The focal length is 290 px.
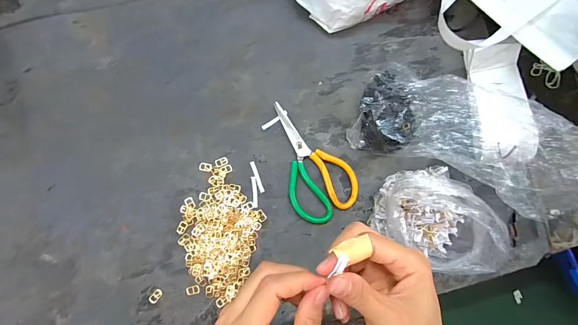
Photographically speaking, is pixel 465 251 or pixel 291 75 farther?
pixel 291 75

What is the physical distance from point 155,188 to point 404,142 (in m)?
0.37

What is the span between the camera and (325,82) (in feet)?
1.57

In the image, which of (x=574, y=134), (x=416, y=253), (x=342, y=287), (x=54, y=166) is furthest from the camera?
(x=54, y=166)

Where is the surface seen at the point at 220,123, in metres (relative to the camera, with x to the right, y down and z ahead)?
(-0.107, -0.061, 0.458)

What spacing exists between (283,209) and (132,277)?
24.0 centimetres

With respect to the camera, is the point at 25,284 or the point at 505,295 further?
the point at 505,295

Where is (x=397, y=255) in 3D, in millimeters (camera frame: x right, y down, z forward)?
(78, 67, 209)

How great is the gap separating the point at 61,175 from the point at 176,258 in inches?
8.09

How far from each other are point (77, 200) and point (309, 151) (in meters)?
0.35

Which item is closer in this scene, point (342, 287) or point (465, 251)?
point (342, 287)

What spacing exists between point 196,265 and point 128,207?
0.13 metres

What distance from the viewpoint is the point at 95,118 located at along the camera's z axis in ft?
1.43

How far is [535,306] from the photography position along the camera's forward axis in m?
1.32

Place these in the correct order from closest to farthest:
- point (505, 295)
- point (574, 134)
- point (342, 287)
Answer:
1. point (342, 287)
2. point (574, 134)
3. point (505, 295)

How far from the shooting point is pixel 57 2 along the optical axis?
438mm

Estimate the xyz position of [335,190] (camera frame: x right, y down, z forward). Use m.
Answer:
(0.073, 0.045, 0.459)

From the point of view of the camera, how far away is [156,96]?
17.58 inches

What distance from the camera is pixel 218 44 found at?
47.0 centimetres

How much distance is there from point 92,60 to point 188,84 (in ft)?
0.46

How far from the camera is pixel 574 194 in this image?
0.36m

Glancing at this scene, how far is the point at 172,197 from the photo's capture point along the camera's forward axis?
0.44 metres

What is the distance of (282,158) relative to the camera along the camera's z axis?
0.46 metres
